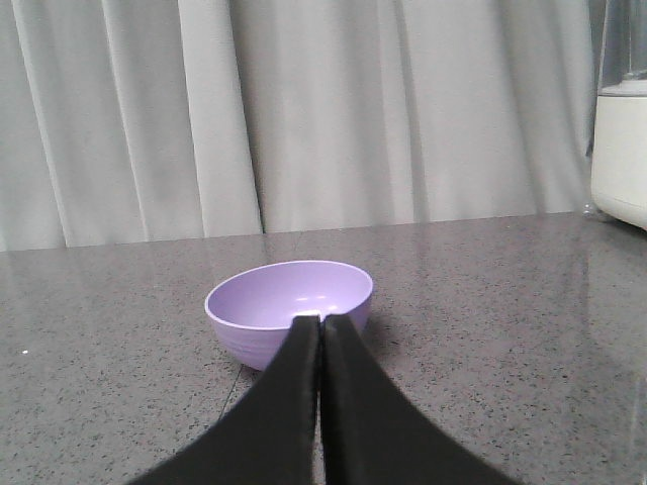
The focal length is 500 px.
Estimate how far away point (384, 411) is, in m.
0.077
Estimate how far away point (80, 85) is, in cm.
76.0
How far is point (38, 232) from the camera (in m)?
0.828
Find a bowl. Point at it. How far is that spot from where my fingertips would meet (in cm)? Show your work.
Where the fingertips would meet: at (321, 351), depth ≈ 12.0 cm
Bowl: at (253, 307), depth ≈ 44.1 cm
Forward = object depth - fingertip depth = 44.1 - 12.0 = 32.1 cm
Right of the fingertips ≈ -6.0 cm
Down from the fingertips ≈ 4.1 cm
Total distance = √(forward² + right² + down²) = √(32.1² + (-6.0)² + 4.1²) = 32.9 cm
